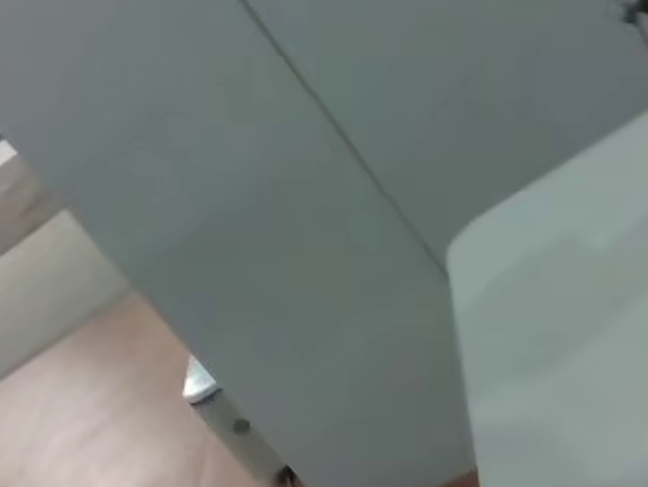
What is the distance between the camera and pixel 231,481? 7.7 ft.
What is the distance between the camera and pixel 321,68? 5.0 ft.
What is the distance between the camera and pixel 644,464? 1.6 ft.
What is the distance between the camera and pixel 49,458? 9.7 ft.
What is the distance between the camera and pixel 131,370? 10.2 ft.
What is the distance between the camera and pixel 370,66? 5.0 ft.
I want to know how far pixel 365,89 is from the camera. 5.1 ft.
